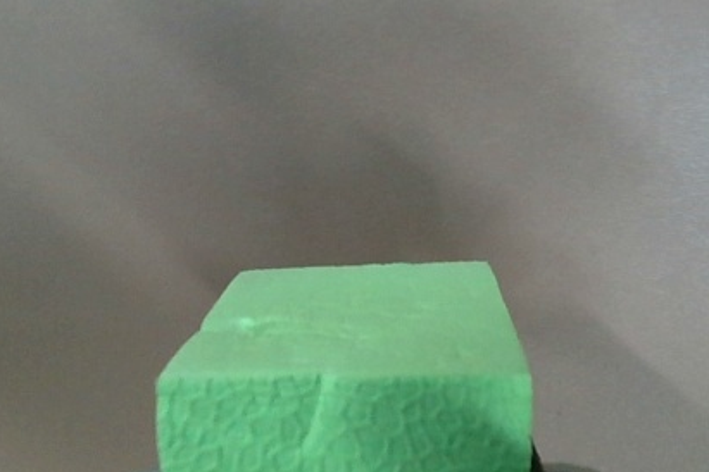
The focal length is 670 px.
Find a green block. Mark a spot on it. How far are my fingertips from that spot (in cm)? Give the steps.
Where the fingertips would meet: at (367, 424), depth: about 16.4 cm
Green block: at (344, 407), depth: about 10.7 cm
Ahead = object depth - fingertip depth = 10.7 - 16.4 = -5.7 cm
Right of the fingertips: about 0.0 cm
Down from the fingertips: about -2.4 cm
Total distance = sqrt(ahead^2 + right^2 + down^2) = sqrt((-5.7)^2 + 0.0^2 + (-2.4)^2) = 6.2 cm
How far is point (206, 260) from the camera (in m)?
0.25
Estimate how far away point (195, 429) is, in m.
0.11
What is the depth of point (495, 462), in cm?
10.8
